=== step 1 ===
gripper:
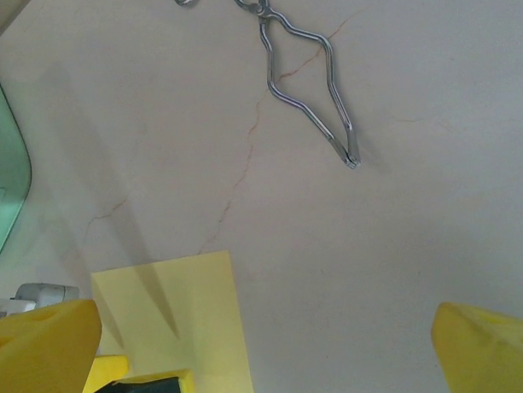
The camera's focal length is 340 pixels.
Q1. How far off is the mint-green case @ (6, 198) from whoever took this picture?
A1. 41.4 cm.

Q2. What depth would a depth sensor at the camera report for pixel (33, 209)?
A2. 42.2 cm.

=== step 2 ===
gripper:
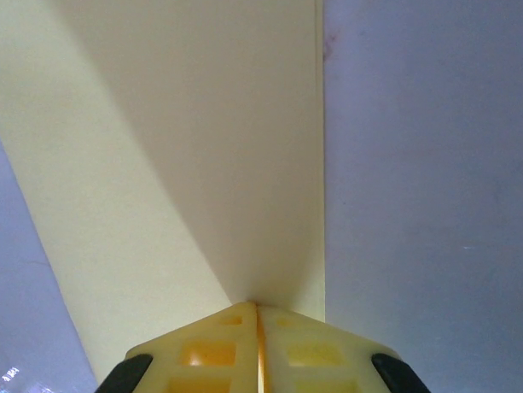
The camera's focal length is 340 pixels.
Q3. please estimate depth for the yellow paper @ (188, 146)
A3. 7.4 cm.

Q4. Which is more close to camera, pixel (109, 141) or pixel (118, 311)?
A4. Pixel (109, 141).

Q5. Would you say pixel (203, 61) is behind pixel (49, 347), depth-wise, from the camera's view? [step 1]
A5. Yep.

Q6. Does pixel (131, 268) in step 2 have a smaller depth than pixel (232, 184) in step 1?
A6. Yep.

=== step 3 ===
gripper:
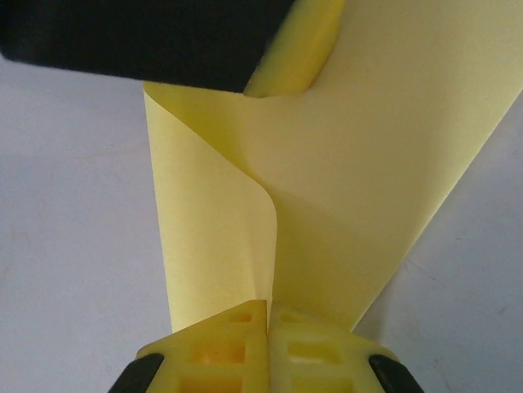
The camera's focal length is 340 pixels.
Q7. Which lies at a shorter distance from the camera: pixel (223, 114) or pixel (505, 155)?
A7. Pixel (505, 155).

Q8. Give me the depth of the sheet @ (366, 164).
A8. 8.5 cm.

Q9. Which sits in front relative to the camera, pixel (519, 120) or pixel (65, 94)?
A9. Pixel (519, 120).

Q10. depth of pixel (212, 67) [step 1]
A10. 24.3 cm.

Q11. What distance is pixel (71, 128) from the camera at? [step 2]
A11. 8.4 cm.

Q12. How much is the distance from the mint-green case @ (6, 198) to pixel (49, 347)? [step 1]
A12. 43.5 cm.

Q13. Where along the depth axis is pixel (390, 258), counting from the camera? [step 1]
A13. 17.4 cm.

